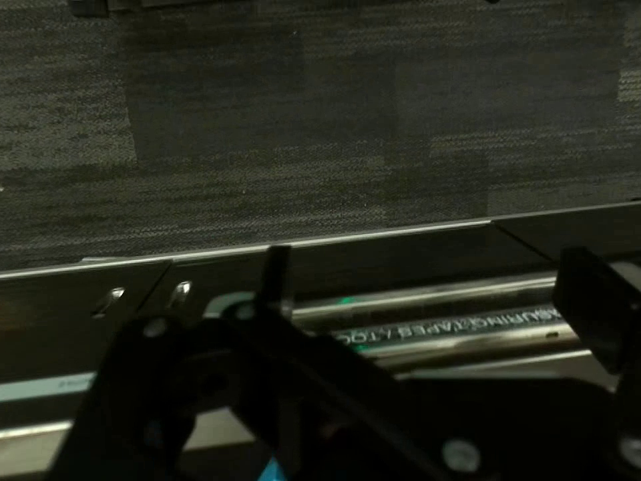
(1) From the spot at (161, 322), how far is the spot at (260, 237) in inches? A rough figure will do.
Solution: 30
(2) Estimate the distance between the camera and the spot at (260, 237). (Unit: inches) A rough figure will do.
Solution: 34
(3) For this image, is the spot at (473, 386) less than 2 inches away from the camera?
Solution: No.
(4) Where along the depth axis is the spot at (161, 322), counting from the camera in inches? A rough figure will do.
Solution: 4
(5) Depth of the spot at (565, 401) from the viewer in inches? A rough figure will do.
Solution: 3
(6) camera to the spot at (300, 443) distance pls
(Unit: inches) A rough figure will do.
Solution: 4
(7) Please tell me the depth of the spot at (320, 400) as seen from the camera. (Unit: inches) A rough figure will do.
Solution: 3
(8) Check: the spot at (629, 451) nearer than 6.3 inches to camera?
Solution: Yes.
